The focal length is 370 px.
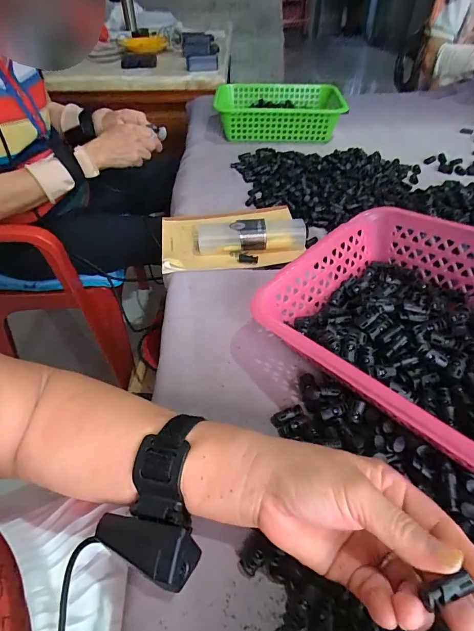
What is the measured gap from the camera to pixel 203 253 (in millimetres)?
535

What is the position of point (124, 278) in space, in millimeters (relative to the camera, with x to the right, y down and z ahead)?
(-243, -79, 794)

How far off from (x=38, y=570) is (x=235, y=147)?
0.818 meters

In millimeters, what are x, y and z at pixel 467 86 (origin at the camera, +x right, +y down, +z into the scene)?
(682, -677, 1084)

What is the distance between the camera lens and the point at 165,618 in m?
0.241

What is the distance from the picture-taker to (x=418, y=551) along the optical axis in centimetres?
18.7

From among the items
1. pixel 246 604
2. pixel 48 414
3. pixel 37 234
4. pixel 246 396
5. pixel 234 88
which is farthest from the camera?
pixel 234 88

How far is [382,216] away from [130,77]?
4.916 ft

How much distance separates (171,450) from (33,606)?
0.183 metres

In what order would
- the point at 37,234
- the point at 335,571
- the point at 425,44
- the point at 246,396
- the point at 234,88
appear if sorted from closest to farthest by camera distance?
1. the point at 335,571
2. the point at 246,396
3. the point at 37,234
4. the point at 234,88
5. the point at 425,44

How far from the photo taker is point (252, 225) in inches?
20.94

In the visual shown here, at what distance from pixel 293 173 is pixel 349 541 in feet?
2.047

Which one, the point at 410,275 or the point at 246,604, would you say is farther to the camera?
the point at 410,275

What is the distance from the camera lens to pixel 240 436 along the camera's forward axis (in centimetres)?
25.6

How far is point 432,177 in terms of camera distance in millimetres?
750

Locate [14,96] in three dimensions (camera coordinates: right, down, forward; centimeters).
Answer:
(-43.8, -43.1, 72.0)

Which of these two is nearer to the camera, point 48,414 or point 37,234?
point 48,414

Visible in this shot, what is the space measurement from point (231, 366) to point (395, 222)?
244 mm

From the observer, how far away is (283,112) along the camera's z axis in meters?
0.793

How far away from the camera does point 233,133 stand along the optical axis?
0.852 metres

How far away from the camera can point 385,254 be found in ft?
1.432

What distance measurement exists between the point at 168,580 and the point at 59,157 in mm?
719

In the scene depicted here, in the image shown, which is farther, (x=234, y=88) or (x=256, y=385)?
(x=234, y=88)
